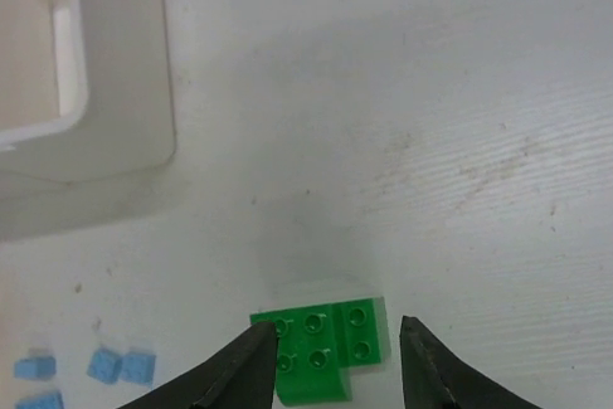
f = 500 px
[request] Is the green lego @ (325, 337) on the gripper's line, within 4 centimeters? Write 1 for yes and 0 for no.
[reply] 0
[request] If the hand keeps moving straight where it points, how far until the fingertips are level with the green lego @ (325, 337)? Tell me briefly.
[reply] About 3.8 centimeters along the axis.
